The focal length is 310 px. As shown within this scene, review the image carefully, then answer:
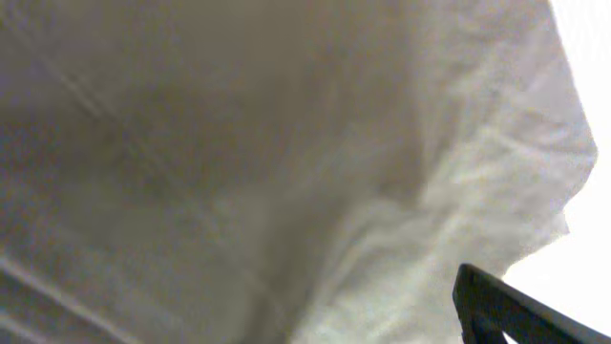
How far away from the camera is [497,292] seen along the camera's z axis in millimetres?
79

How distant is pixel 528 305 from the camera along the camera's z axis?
65 mm

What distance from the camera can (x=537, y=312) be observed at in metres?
0.07

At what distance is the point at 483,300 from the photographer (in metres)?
0.08

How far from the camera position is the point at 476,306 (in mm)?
85
